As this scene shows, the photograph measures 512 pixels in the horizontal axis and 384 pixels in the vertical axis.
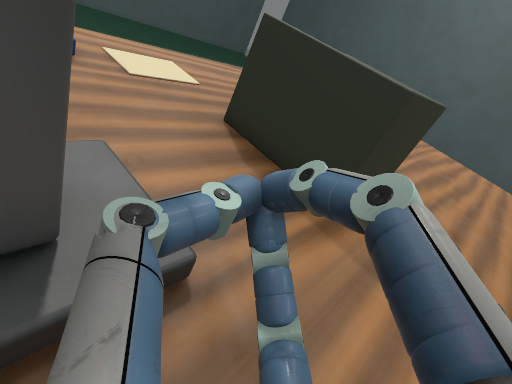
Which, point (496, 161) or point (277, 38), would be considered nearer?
point (277, 38)

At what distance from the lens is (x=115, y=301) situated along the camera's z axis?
0.058 m

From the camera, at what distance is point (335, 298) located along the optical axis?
238mm

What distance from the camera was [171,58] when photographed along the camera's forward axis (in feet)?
2.005

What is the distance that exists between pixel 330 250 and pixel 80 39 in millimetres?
519

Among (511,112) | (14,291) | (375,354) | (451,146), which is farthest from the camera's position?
(451,146)

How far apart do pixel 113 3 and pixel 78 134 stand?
17.682 ft

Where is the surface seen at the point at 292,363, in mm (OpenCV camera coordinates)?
(13, 62, 102)

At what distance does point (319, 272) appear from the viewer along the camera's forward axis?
256 millimetres

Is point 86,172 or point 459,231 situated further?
point 459,231

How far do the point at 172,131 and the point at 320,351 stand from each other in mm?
285

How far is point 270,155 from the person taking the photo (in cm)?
40.3

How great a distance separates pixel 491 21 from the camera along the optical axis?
3924mm

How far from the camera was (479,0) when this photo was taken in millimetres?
3964

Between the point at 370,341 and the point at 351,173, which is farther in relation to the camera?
the point at 370,341

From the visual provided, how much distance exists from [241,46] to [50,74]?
7.345 metres

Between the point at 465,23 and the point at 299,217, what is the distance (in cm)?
541.9

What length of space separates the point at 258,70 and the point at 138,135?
18.7 centimetres

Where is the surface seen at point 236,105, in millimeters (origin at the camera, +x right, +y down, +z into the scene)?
(-29, -131, 426)

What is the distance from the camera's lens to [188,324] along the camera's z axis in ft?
0.555

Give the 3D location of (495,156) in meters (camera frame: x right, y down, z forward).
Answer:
(3.511, -0.520, 4.143)

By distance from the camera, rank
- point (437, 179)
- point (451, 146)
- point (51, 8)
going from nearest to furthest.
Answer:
point (51, 8) → point (437, 179) → point (451, 146)

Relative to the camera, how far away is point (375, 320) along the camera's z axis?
0.238 metres
